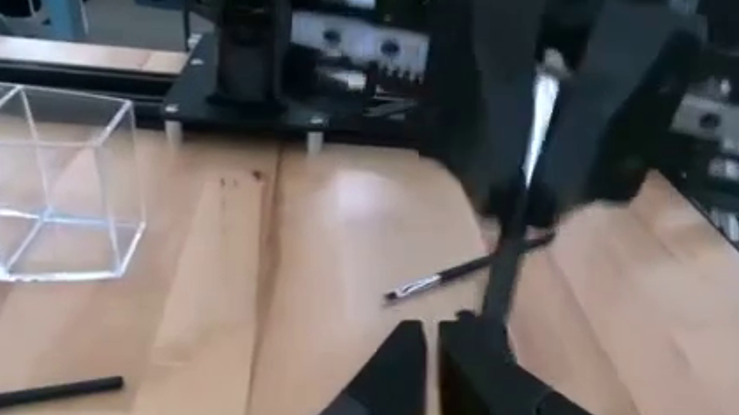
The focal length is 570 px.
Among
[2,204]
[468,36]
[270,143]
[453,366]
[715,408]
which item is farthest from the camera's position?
[270,143]

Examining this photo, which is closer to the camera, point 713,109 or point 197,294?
point 713,109

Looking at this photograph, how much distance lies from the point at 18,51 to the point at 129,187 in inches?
10.09

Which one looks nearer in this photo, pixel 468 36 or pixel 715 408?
pixel 468 36

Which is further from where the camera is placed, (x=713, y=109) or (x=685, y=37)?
(x=713, y=109)

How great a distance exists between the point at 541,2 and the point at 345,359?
7.33 inches

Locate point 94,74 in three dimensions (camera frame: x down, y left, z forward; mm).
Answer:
(-111, 231, 490)

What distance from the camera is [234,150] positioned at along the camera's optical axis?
1.451 ft

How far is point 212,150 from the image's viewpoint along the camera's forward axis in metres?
0.438

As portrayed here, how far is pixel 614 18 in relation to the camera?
0.485ft

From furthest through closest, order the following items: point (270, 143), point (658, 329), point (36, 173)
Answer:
point (270, 143), point (36, 173), point (658, 329)

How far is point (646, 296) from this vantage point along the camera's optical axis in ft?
1.135

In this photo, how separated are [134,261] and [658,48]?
0.278 m

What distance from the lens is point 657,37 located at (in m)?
0.143

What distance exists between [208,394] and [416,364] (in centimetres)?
19.1

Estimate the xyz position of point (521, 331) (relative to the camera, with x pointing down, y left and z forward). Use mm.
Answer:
(68, -83, 305)

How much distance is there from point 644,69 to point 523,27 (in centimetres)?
3.1

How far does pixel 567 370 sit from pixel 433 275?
3.65 inches

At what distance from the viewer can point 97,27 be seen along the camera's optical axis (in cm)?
218.4

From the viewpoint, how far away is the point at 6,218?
1.092ft

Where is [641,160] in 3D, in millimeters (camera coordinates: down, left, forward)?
(-13, -76, 158)

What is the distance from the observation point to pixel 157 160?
415 mm

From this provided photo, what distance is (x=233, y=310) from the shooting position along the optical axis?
0.965 feet
